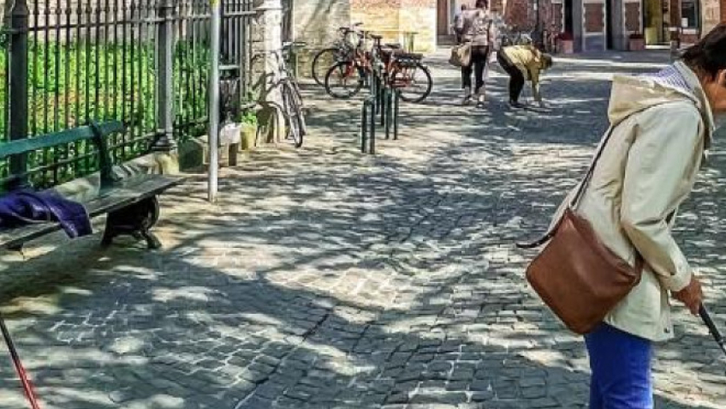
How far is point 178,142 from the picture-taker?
39.4ft

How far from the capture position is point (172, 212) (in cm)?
1001

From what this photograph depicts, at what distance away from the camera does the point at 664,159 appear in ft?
9.87

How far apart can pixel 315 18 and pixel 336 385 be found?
71.1ft

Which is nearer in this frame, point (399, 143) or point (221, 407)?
point (221, 407)

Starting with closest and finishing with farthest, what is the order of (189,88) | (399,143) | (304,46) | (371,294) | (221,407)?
(221,407) < (371,294) < (189,88) < (399,143) < (304,46)

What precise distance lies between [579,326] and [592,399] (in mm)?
353

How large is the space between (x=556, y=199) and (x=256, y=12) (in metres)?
5.22

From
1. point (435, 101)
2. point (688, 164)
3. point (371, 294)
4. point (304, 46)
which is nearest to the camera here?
point (688, 164)

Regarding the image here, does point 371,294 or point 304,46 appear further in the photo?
point 304,46

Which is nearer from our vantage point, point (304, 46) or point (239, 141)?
point (239, 141)

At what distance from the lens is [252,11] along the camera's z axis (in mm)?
13774

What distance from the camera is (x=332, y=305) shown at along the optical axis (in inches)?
278

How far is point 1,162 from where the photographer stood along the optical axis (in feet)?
32.9

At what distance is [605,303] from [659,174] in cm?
38

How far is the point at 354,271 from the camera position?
7972 millimetres

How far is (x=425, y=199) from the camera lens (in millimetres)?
10876

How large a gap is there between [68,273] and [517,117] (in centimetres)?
1180

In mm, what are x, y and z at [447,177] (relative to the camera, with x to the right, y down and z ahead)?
(924, -288, 12203)

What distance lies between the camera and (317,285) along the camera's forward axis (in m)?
7.55

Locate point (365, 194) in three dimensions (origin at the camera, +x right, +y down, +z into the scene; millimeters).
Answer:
(30, -99, 11116)

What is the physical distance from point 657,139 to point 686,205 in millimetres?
7316

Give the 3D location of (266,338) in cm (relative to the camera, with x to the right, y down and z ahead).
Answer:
(-53, 74, 631)
